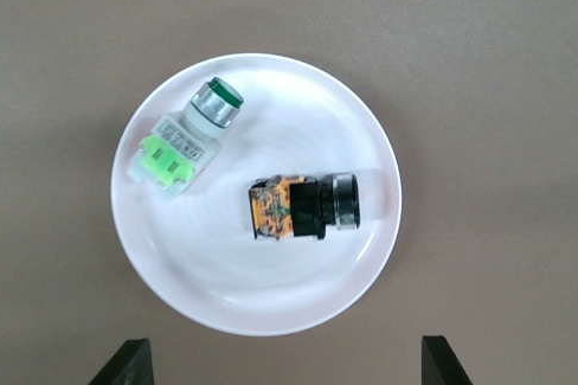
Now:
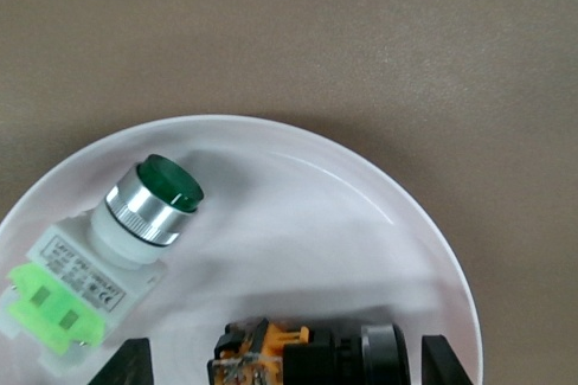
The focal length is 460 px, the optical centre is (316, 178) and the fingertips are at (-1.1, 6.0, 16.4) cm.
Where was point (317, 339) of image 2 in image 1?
[308, 180]
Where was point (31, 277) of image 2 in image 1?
[153, 143]
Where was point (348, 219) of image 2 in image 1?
[327, 116]
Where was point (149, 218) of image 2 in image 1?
[216, 109]
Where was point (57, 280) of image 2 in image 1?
[167, 144]
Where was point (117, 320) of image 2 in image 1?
[200, 166]
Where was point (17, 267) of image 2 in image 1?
[145, 137]
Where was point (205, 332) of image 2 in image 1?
[244, 183]
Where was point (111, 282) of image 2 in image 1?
[196, 145]
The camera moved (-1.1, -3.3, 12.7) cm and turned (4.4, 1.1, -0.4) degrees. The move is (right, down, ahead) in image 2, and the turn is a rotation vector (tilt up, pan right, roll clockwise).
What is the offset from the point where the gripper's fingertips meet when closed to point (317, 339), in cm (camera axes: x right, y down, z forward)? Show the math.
Same point in image 1: (308, 180)
Lens distortion: small
Without the rotation = (308, 180) rotated by (-4.4, -1.1, 0.4) degrees = (299, 215)
Disparity in y = 215 - 339 = -124 px
Pixels from centre = 215 - 178 = 37 px
Depth = (focal length × move down - pixels from centre × move ahead) / disparity = (460 × (-3.3) - 37 × 12.7) / (-124) = (-1518 - 469.9) / (-124) = -1987.9 / (-124) = 16.0 cm
Right of the camera = (x - centre x) × depth / focal length = (317 - 316) × 16.0 / 460 = 0.0 cm
Down from the camera = (y - centre y) × depth / focal length = (339 - 178) × 16.0 / 460 = 5.6 cm
Offset = (right, down, depth) - fingertips = (0.0, 5.6, 16.0) - (-1.1, 6.0, 16.4) = (1.1, -0.4, -0.4) cm
Is that point where the fingertips would close? yes
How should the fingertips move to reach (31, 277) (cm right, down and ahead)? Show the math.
Same point in image 1: (153, 143)
Lens distortion: small
Without the rotation = (153, 143) rotated by (-4.4, -1.1, 0.4) degrees = (144, 177)
Disparity in x = 144 - 31 = 113 px
Pixels from centre = 144 - 316 = -172 px
Depth = (focal length × move right - pixels from centre × move ahead) / disparity = (460 × (-1.1) - (-172) × 12.7) / 113 = (-506 - (-2184.4)) / 113 = 1678.4 / 113 = 14.9 cm
Right of the camera = (x - centre x) × depth / focal length = (31 - 316) × 14.9 / 460 = -9.2 cm
Down from the camera = (y - centre y) × depth / focal length = (277 - 178) × 14.9 / 460 = 3.2 cm
Offset = (right, down, depth) - fingertips = (-9.2, 3.2, 14.9) - (-1.1, 6.0, 16.4) = (-8.1, -2.8, -1.5) cm
Is that point where the fingertips would close? no
